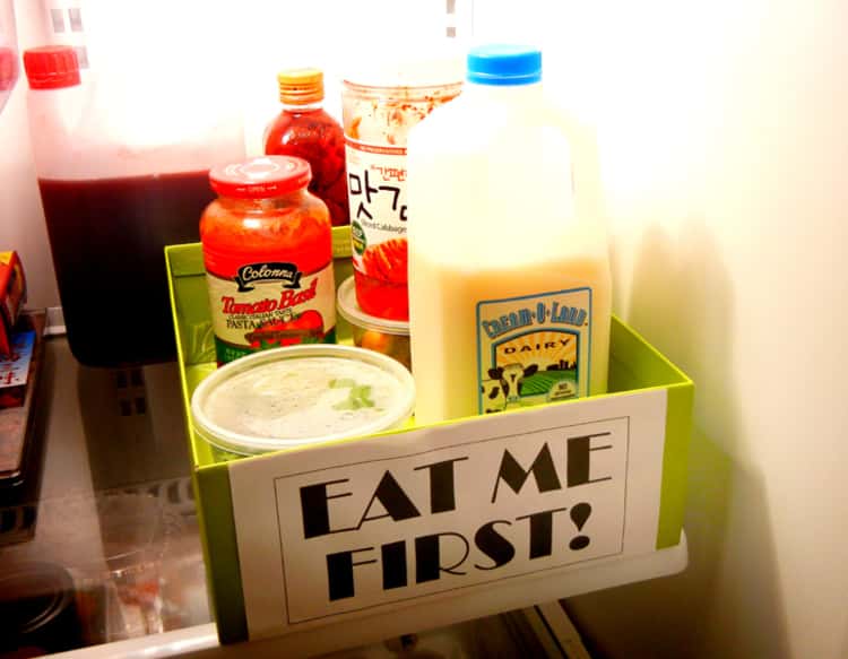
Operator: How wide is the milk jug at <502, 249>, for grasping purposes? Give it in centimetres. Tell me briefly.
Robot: That'd be about 11.2cm.
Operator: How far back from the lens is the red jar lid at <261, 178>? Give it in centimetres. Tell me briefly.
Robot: It's about 82.3cm away.
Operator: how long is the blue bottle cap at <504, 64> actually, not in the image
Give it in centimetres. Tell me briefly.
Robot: It's 4.0cm long.
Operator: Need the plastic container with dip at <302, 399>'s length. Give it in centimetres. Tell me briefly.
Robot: That's around 13.5cm.
